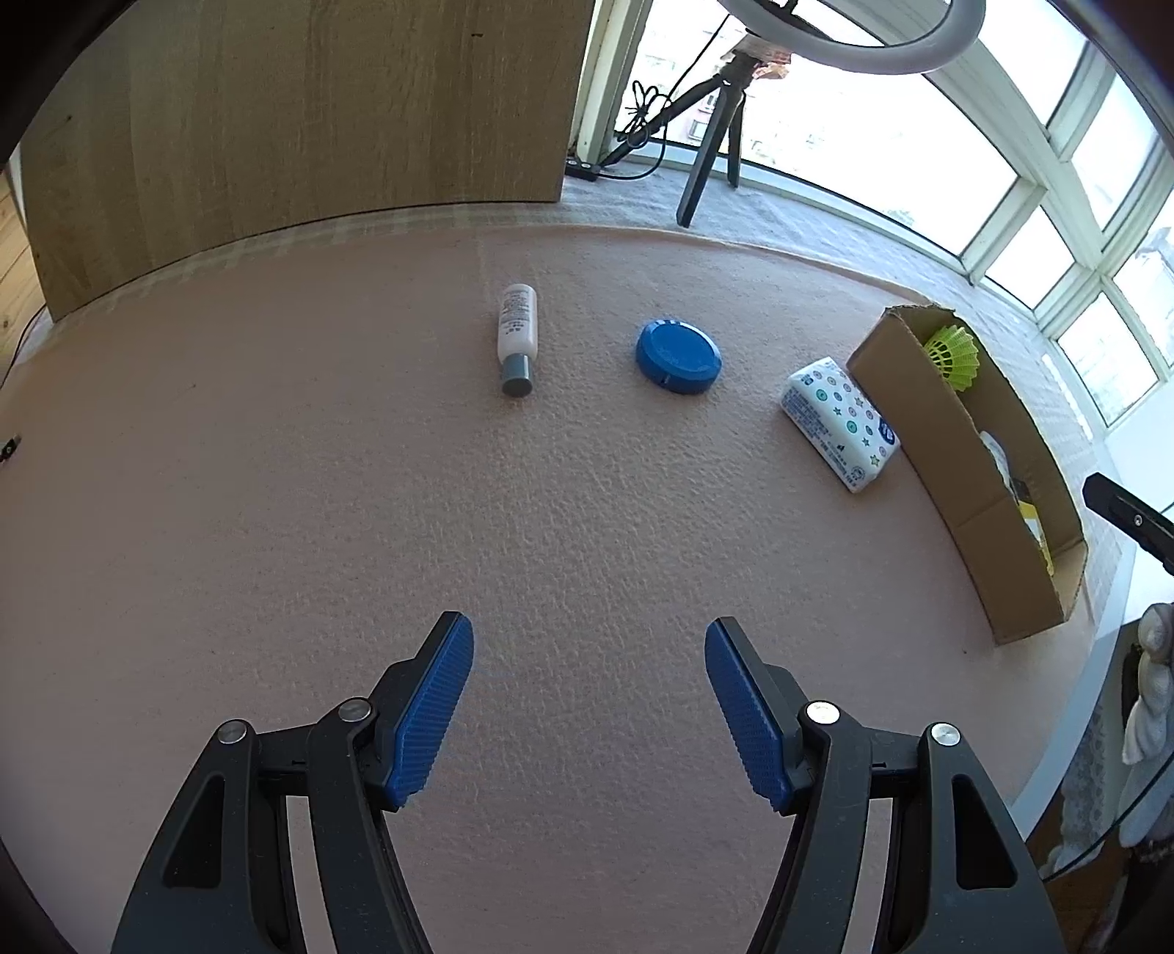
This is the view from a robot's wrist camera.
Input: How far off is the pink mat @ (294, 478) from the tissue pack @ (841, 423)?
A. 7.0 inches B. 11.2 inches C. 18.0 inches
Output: B
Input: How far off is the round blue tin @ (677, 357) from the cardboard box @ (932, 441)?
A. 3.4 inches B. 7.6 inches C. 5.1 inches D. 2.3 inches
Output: B
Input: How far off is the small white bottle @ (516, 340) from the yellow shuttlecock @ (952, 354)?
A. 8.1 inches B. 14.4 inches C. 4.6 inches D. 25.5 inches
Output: B
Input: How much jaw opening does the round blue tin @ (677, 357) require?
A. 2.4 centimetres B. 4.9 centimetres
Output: B
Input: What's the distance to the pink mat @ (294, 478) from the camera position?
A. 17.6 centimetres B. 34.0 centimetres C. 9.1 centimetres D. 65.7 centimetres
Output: A
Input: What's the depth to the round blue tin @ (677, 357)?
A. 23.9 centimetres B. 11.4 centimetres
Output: A
